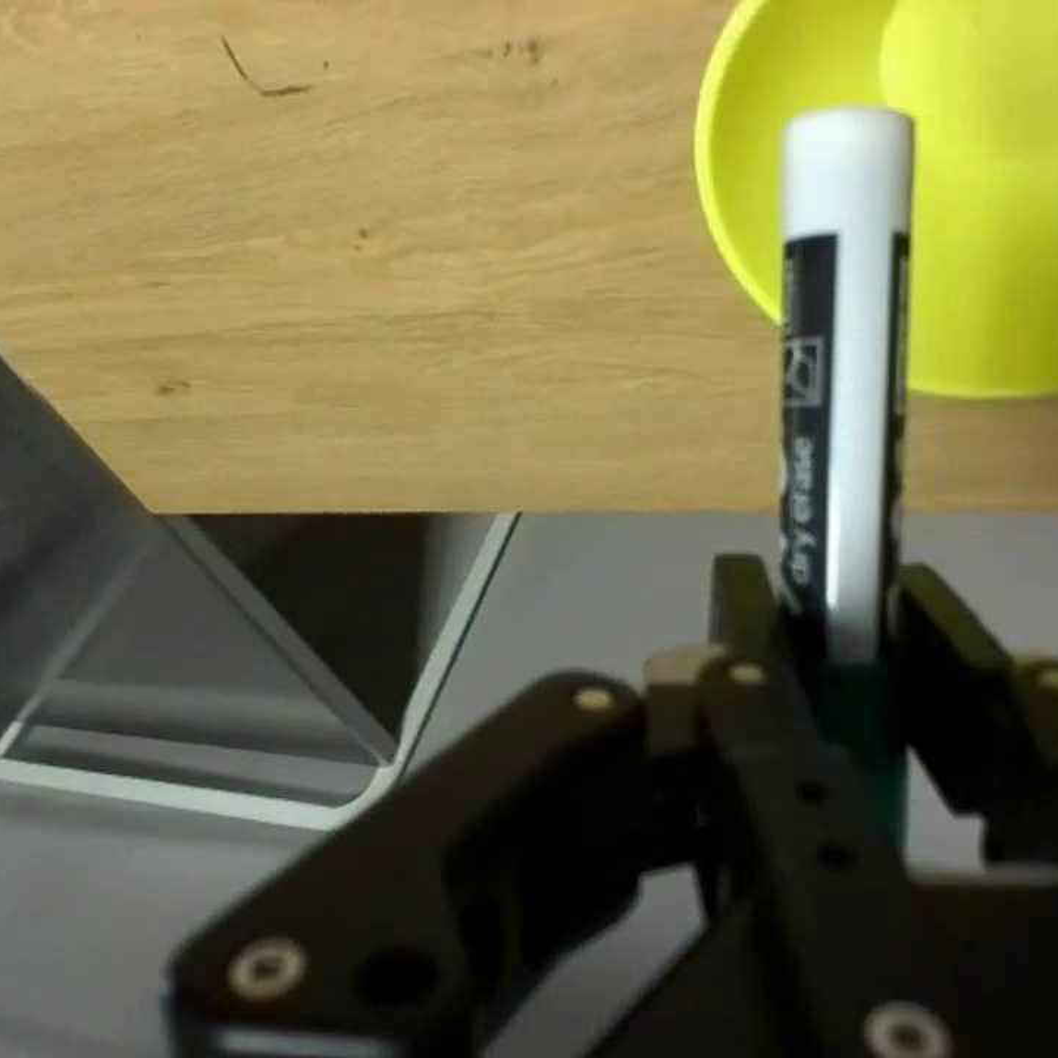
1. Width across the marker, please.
~1.6 centimeters.
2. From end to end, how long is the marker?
~8.4 centimeters.
